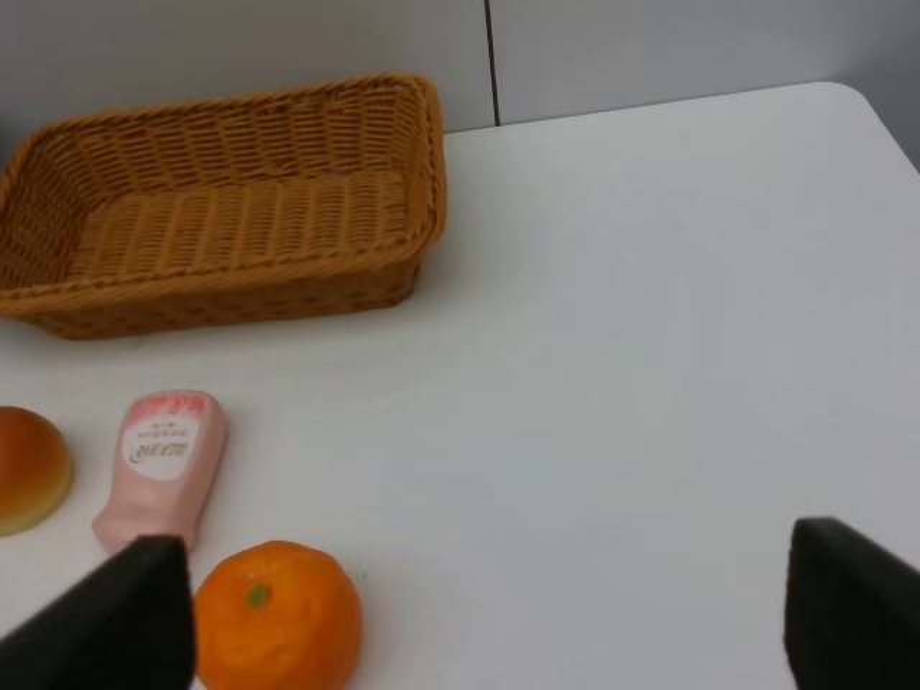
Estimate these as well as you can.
How far are the fingers' ends from the orange? Roughly is fine. Answer in a sentence. The orange is 10 in away.
